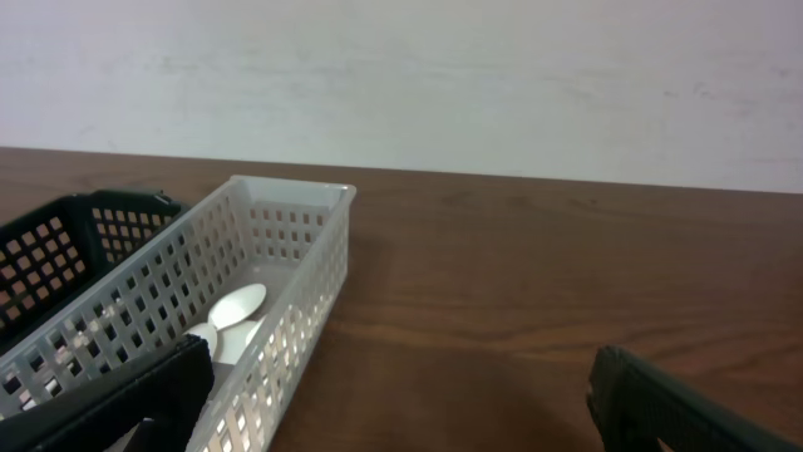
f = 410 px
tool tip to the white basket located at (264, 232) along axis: 28.1 cm
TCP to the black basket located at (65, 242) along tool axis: 23.3 cm
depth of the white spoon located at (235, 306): 34.6 cm
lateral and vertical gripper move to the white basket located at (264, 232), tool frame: Left 13.1 cm; down 10.0 cm
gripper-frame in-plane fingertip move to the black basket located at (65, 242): Left 28.6 cm; down 8.7 cm
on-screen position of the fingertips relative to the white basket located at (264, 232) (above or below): Below
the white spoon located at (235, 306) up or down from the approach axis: Down
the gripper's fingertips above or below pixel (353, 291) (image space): Below
